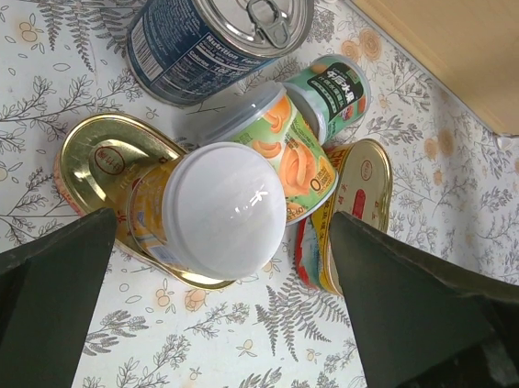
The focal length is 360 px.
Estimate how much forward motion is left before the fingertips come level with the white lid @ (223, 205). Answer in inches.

0.5 inches

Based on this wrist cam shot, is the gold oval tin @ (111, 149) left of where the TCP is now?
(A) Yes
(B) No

A

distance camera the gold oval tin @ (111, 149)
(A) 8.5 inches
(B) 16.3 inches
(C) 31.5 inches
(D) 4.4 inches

A

